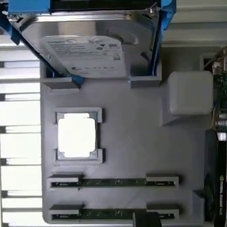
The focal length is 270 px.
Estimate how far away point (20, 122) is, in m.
0.328
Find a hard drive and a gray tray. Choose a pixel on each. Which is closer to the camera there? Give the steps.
Hard drive: pixel (87, 51), depth ≈ 22.7 cm
Gray tray: pixel (126, 148), depth ≈ 31.6 cm
Depths: 22.7 < 31.6
Answer: hard drive
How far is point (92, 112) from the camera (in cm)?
30.8
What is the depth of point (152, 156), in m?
0.316
